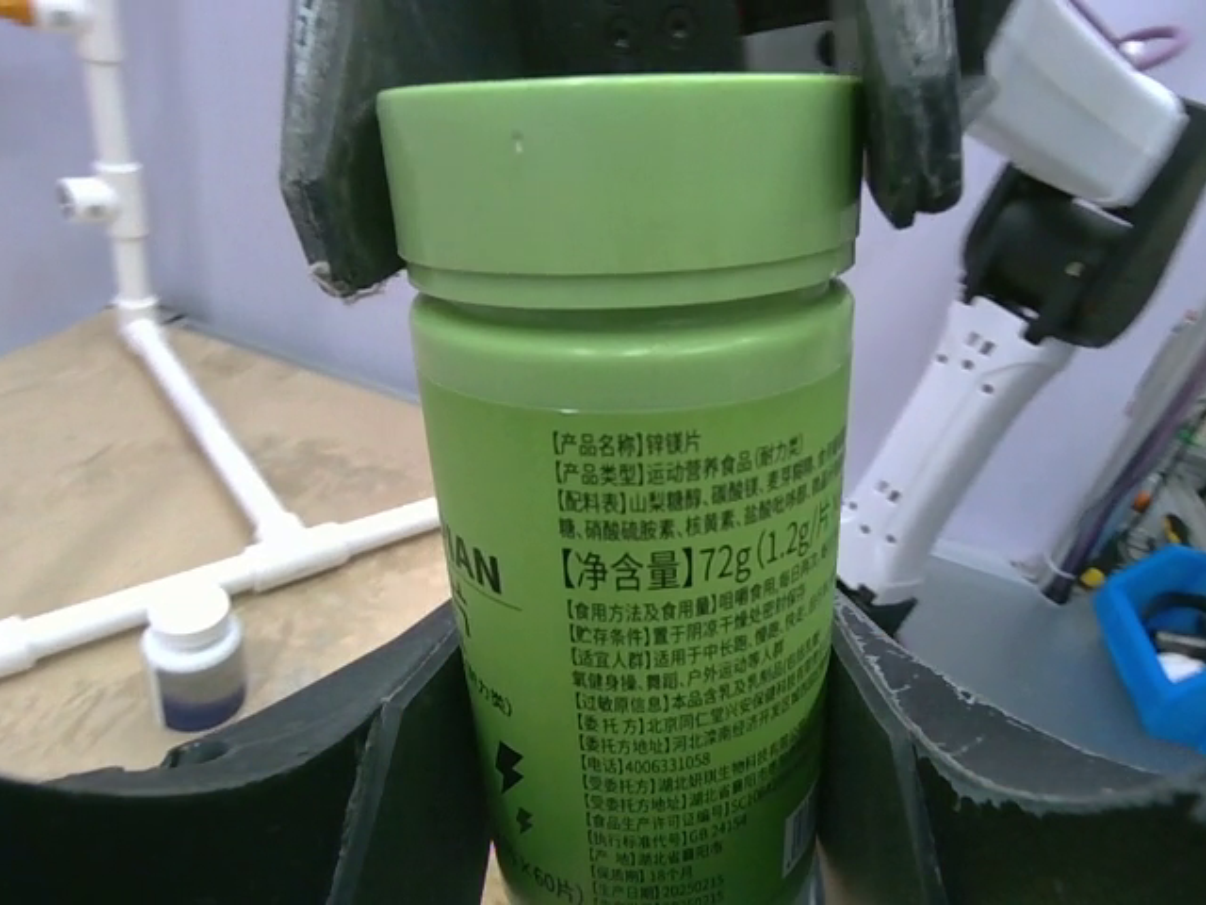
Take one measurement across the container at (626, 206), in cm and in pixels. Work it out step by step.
Actual span ≈ 4.5 cm
Opposite edges: (437, 494), (838, 487)
Span in pixels = √((838 - 437)² + (494 - 487)²) = 401 px
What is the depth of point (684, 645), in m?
0.087
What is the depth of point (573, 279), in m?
0.072
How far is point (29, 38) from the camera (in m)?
0.676
